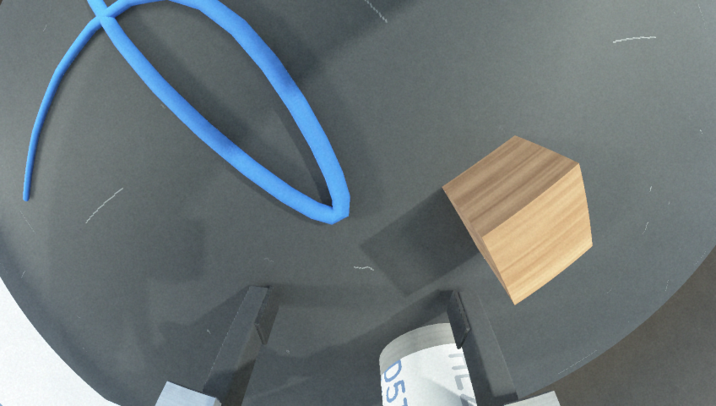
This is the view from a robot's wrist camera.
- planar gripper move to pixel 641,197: right: 18.4 cm, up: 5.1 cm
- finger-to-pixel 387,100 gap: 8.8 cm
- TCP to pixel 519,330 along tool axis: 0.9 cm
